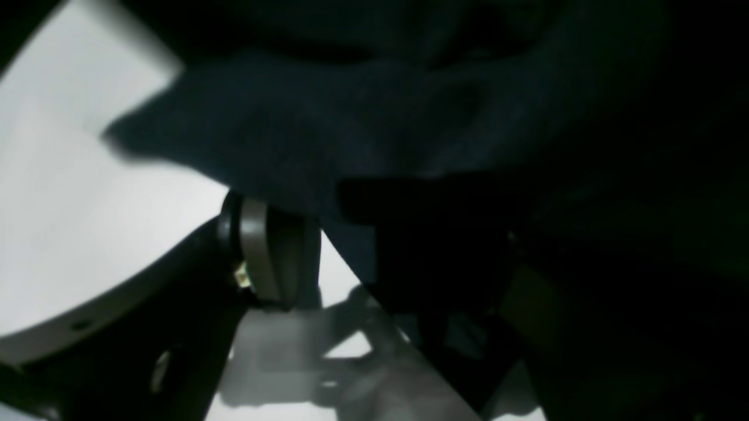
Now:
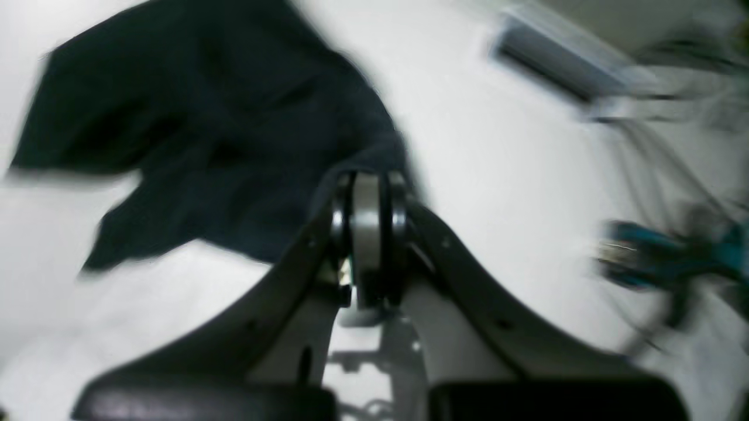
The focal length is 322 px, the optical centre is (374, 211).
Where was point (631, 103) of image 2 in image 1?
out of view
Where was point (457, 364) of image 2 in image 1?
on the gripper
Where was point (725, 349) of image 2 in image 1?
out of view
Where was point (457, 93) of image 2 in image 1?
out of view
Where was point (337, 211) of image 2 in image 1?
on the gripper
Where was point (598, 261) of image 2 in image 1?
out of view
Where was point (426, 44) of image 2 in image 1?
out of view
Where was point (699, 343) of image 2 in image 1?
out of view
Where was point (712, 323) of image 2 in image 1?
out of view
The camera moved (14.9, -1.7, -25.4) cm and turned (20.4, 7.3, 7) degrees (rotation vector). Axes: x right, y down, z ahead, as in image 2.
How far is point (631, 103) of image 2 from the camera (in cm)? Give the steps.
Match in image 1: out of view, so can't triangulate
Estimated depth ≈ 45.2 cm
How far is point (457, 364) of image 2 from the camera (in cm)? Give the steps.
Match in image 1: it moves with the camera, so can't triangulate
Estimated depth ≈ 6.5 cm
